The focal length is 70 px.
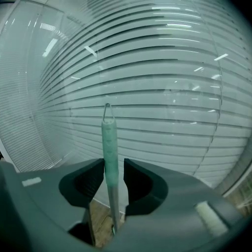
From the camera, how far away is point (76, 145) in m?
0.216

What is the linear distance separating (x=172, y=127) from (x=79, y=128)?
0.211 metres

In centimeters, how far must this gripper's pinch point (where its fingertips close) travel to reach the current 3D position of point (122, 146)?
5.1

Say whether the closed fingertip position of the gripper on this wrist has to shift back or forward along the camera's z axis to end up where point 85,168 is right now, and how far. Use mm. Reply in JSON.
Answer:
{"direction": "back", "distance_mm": 44}

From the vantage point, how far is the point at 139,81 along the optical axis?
10.1 cm

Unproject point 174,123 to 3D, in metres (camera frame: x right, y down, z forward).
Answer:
(0.076, -0.003, 0.109)

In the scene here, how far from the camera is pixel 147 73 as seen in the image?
3.68 inches

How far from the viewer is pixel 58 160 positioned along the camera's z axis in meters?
0.398

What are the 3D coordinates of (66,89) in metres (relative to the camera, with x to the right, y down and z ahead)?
(-0.157, -0.097, 0.148)

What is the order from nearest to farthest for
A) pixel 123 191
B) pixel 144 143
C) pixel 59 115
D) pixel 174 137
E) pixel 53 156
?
pixel 174 137 < pixel 144 143 < pixel 59 115 < pixel 123 191 < pixel 53 156

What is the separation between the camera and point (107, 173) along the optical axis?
0.101 meters

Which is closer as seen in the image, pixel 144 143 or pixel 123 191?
pixel 144 143

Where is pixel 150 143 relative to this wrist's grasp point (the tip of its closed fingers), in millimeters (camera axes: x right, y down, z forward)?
(68, -18, 26)

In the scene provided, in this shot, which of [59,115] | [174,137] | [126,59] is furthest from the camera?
[59,115]

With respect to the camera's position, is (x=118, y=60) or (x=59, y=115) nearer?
(x=118, y=60)

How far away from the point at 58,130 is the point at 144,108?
335 mm

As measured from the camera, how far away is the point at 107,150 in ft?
0.309

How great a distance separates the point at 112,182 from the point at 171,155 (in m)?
0.114

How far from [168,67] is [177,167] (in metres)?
0.180

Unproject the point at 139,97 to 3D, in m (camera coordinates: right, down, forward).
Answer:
(0.022, -0.044, 0.110)

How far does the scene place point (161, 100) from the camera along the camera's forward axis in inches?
4.04

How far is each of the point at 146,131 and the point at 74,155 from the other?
29.0 centimetres

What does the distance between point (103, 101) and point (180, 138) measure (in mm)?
150

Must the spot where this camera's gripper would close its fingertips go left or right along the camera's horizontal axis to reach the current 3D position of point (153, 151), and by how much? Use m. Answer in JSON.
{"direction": "right", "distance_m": 0.077}

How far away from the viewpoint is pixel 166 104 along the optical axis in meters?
0.103

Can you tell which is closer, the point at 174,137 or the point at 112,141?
the point at 112,141

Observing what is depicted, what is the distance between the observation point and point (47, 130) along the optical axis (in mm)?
301
